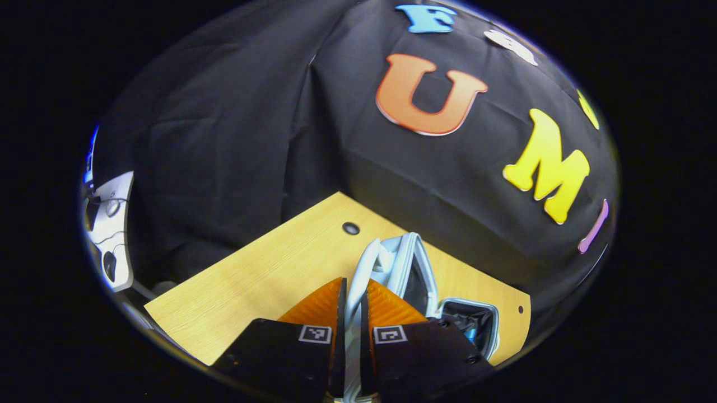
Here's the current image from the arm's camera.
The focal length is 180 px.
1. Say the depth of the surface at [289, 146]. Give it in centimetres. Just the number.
56.1
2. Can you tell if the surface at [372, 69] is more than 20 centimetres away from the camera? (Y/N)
Y.
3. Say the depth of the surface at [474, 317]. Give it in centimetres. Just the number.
30.8
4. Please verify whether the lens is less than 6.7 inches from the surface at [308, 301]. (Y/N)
Y.
